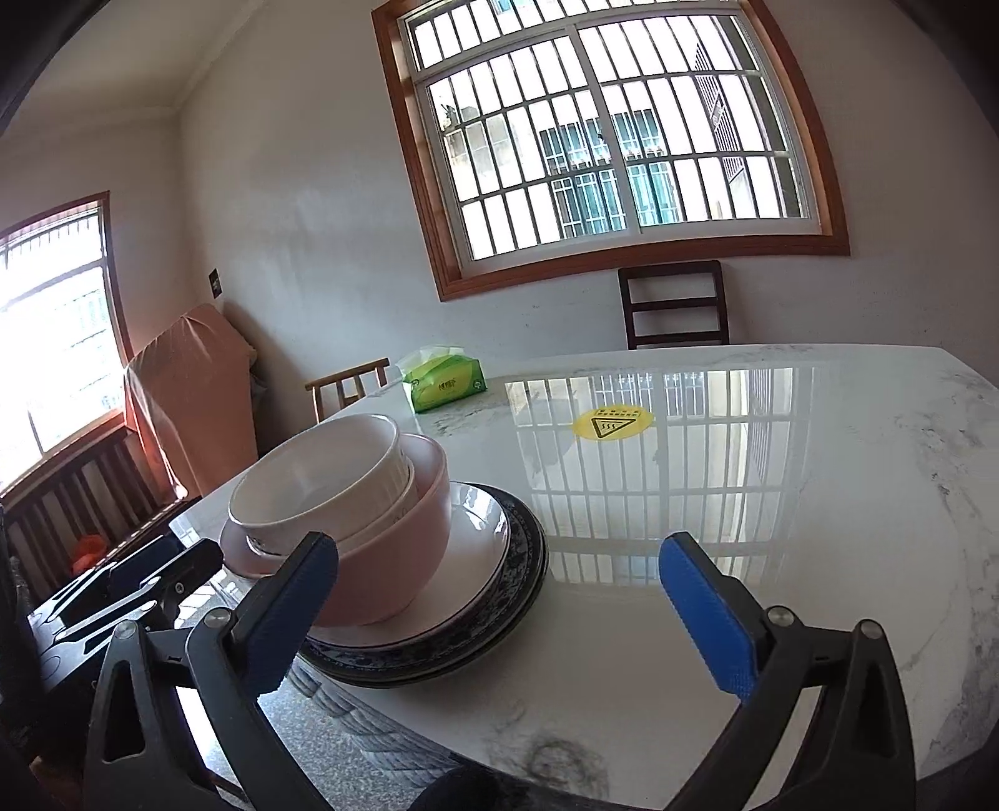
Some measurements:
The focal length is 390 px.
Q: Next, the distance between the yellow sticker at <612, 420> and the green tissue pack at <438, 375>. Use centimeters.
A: 32
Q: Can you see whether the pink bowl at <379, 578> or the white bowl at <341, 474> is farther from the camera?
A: white bowl
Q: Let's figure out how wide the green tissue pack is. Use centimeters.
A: 13
